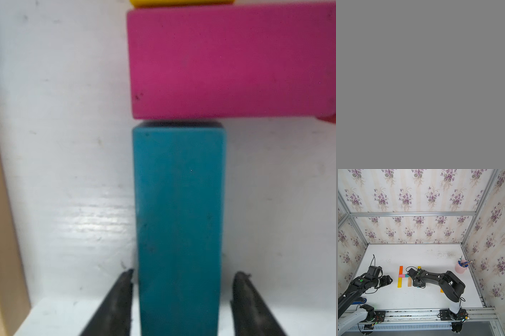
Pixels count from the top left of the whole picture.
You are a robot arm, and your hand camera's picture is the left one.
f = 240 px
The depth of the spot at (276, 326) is 0.074 metres.
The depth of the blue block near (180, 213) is 0.083 metres.
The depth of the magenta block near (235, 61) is 0.068 metres.
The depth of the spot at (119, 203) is 0.096 metres.
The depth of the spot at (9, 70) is 0.084 metres.
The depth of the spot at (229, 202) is 0.093 metres.
